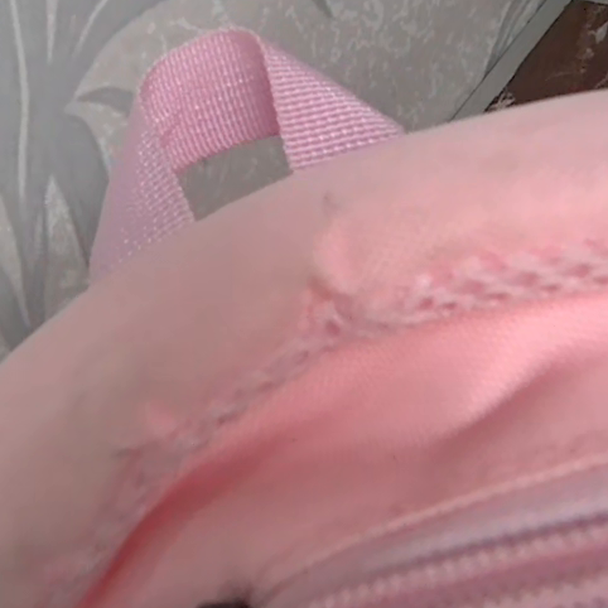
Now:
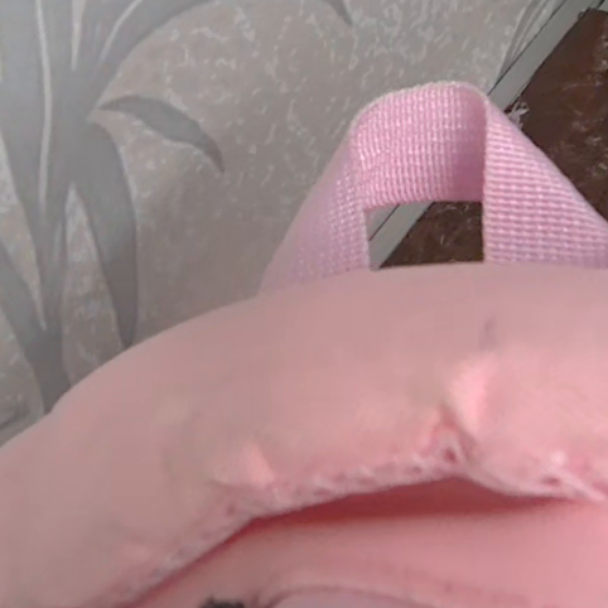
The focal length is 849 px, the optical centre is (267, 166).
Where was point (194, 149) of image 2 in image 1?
hidden
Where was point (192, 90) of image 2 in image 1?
hidden
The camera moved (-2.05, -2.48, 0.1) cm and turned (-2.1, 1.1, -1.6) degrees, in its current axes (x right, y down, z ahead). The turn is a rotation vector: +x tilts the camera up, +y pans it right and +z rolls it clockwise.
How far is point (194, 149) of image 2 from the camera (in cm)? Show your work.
Match in image 1: hidden, so can't triangulate
Estimated depth ≈ 50.6 cm
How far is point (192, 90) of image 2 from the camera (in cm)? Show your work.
Match in image 1: hidden, so can't triangulate
Estimated depth ≈ 49.2 cm
